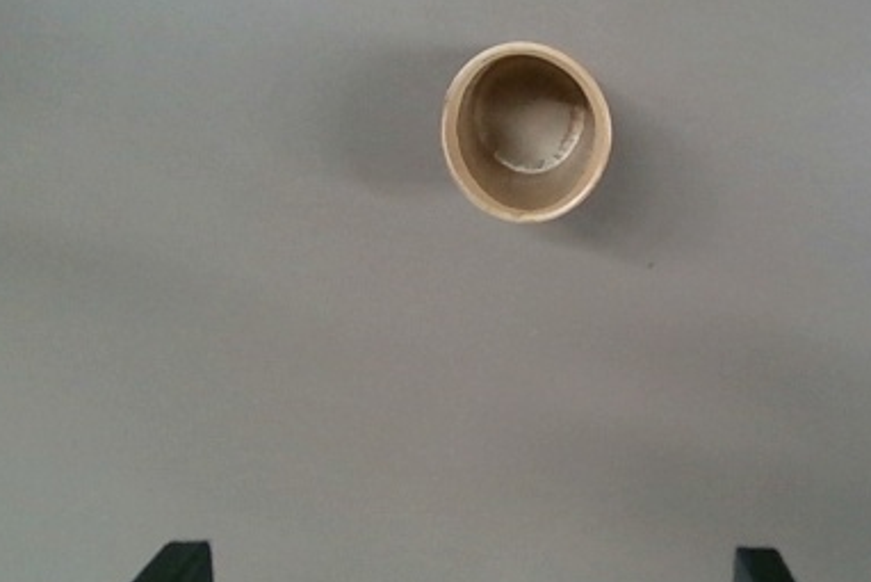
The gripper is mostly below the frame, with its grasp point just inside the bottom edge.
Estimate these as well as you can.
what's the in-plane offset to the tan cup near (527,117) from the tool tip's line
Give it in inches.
right by 0.2 inches / up by 3.7 inches

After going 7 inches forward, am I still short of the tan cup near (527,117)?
yes

